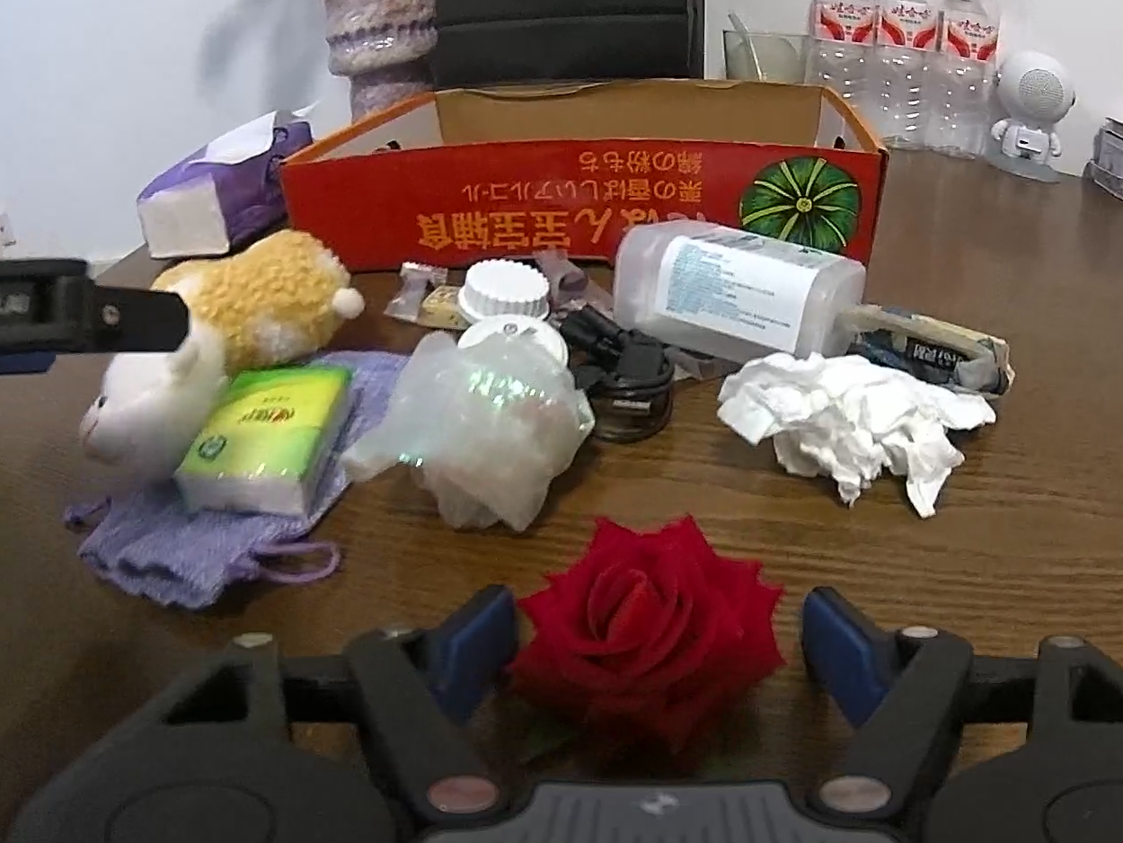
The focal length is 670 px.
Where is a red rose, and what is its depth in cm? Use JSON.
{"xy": [651, 638], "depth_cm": 12.8}
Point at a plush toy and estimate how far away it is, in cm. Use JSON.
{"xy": [247, 306], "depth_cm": 22.8}
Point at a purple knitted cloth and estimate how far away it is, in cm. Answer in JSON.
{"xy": [175, 557], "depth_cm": 15.3}
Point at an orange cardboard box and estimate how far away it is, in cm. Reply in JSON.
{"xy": [588, 207], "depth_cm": 31.4}
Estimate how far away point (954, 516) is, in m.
0.196
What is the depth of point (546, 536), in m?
0.193
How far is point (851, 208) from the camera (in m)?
0.301
